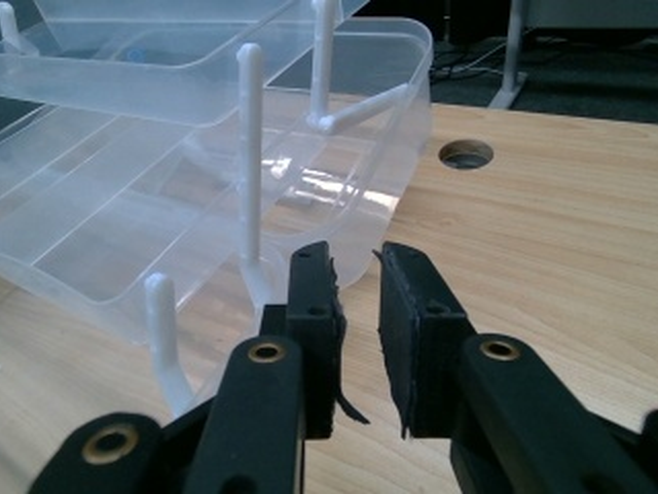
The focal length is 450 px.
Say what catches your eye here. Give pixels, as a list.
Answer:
- trays (138, 167)

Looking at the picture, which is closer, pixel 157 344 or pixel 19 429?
pixel 157 344

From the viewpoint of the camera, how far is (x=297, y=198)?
410 mm

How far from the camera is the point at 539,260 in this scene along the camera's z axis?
0.325 m

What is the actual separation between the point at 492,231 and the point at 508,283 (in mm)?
52

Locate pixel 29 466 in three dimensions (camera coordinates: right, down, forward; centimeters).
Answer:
(-19.0, 13.9, 27.7)

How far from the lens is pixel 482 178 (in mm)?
397

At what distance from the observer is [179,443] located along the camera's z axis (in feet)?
0.201

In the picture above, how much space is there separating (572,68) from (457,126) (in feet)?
5.380

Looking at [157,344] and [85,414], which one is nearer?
[157,344]

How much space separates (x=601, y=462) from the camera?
4.8 cm

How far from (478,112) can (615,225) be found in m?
0.195

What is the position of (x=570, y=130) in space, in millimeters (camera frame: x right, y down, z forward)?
(227, -109, 423)

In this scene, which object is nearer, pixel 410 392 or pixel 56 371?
pixel 410 392

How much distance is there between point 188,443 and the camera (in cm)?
6.2

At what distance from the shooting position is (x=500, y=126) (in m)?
0.446

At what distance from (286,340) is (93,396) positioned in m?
0.295

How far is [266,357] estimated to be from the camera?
71mm
